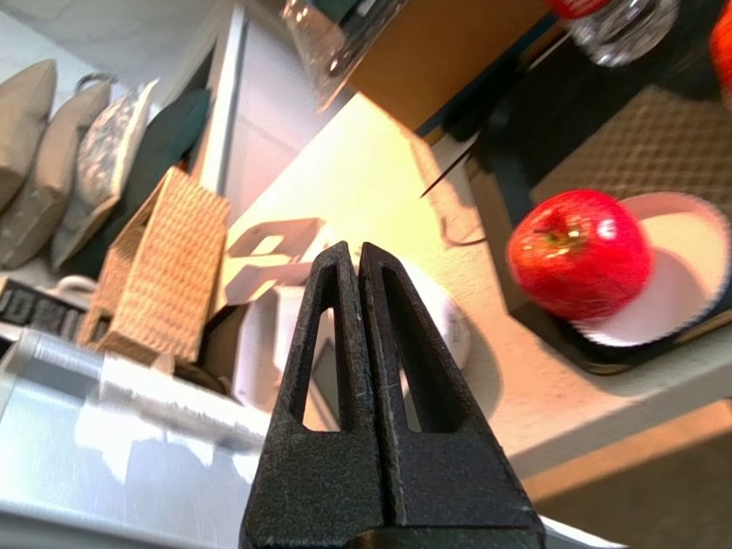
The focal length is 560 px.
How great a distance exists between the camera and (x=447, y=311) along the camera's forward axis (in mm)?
454

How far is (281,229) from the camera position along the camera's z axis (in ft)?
2.67

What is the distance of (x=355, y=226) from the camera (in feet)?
2.31

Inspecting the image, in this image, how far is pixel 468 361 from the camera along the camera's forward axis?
18.49 inches

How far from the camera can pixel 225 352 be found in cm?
80.3

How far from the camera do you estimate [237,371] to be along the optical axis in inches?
25.75
